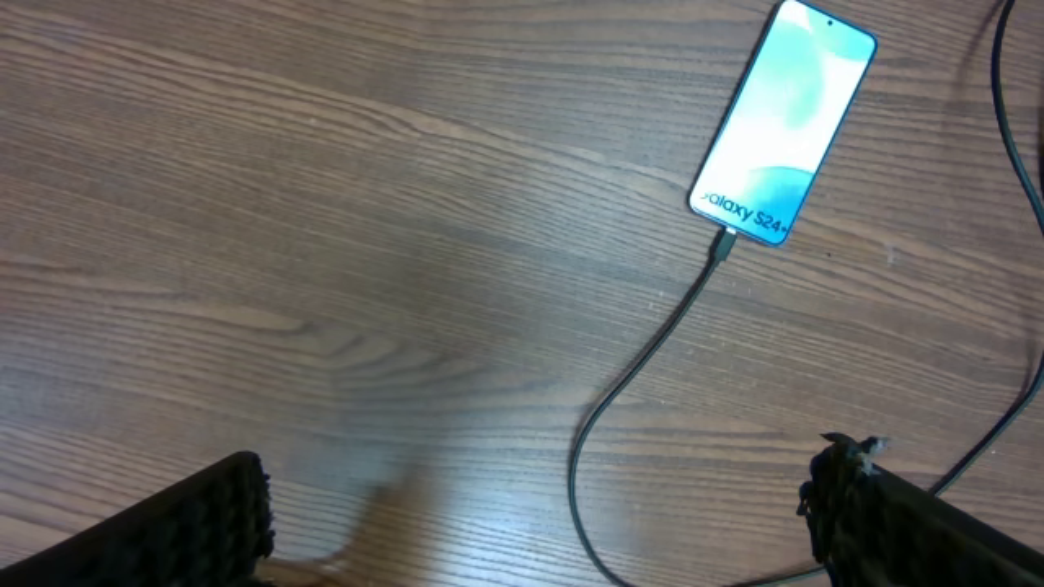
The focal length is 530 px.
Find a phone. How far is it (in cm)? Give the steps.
Position in the image: (813, 56)
Edge pixels: (735, 100), (829, 144)
Apparent size = sqrt((829 - 735)**2 + (144 - 100)**2) = 104 px
Physical size ~ 7.3 cm
Depth = focal length * physical size / apparent size = 530 * 7.3 / 104 = 37.2 cm
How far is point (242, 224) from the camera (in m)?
0.369
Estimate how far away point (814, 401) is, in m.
0.394
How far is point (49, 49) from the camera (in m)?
0.354
